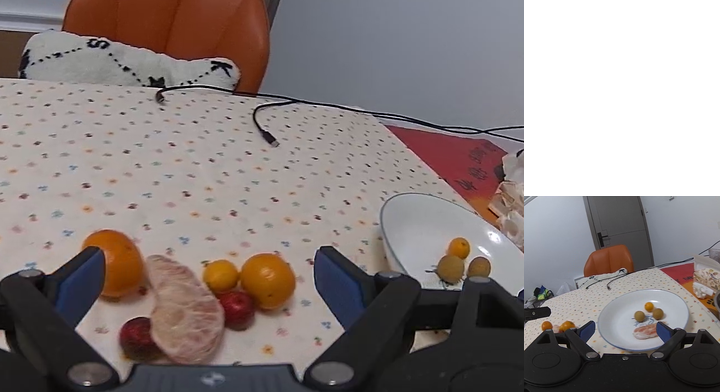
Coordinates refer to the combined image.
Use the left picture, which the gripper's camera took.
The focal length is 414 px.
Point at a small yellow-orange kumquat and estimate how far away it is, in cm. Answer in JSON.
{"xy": [220, 275], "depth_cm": 26.2}
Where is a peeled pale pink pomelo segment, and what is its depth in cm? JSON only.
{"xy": [185, 320], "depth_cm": 21.4}
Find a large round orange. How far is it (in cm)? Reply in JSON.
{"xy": [116, 262], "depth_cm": 23.2}
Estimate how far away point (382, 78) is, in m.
1.264
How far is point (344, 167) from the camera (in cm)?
49.6
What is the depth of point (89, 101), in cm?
47.5
